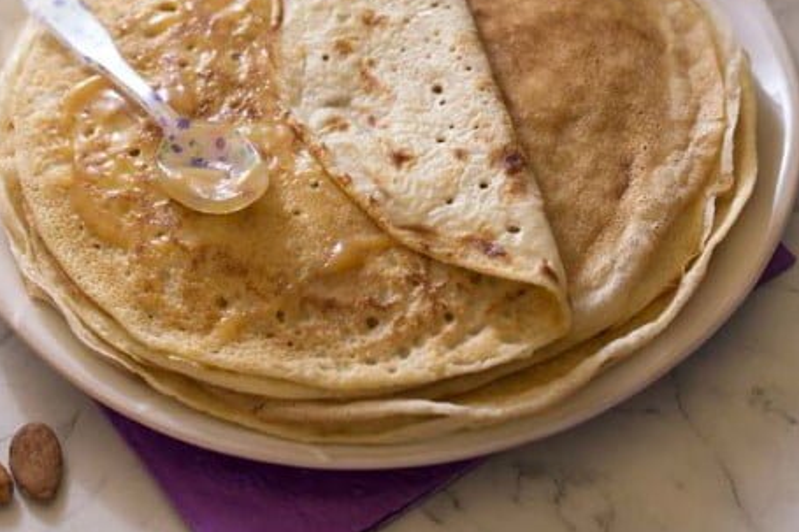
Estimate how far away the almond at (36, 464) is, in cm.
72.4
